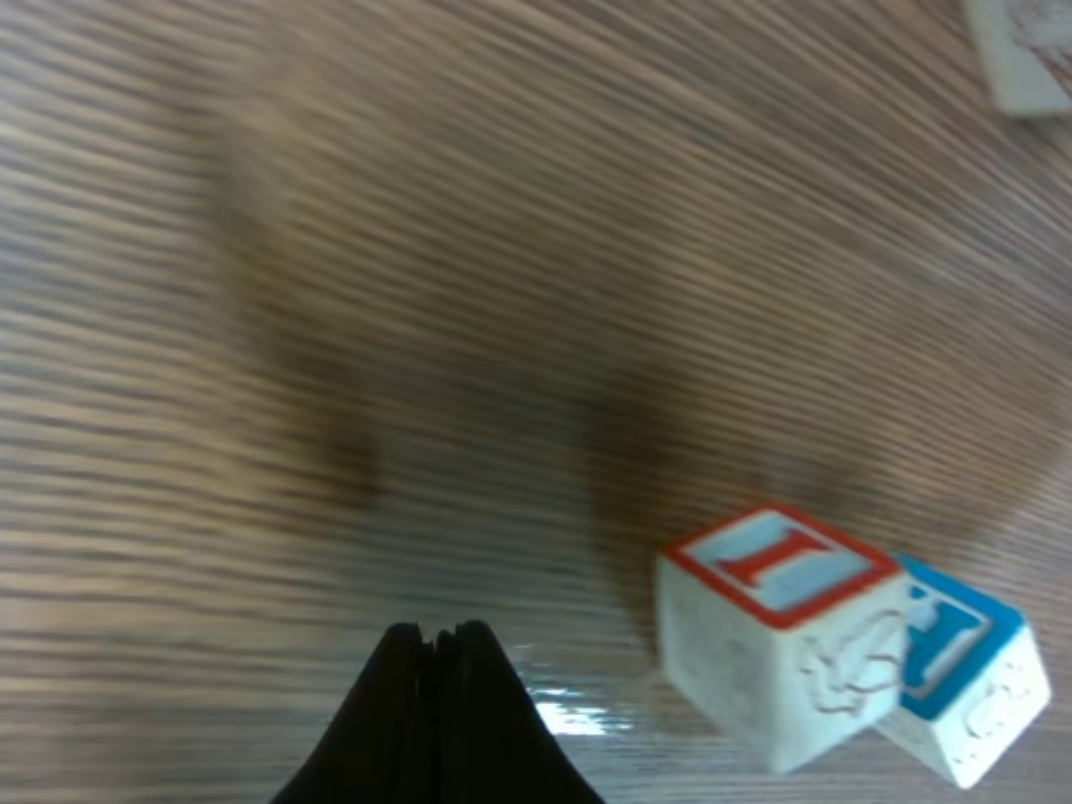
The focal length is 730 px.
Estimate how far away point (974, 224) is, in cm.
14.8
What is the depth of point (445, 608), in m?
0.122
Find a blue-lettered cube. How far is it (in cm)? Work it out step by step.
Pixel: (974, 680)
Endpoints: (911, 754), (990, 596)
Apparent span = sqrt((990 - 911)^2 + (754 - 596)^2) = 177 px
Real span ≈ 3.6 cm
Distance from the camera = focal length * real span / apparent span = 730 * 3.6 / 177 = 14.8 cm
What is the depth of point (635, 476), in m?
0.131
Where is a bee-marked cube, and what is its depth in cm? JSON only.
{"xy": [782, 599], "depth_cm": 11.9}
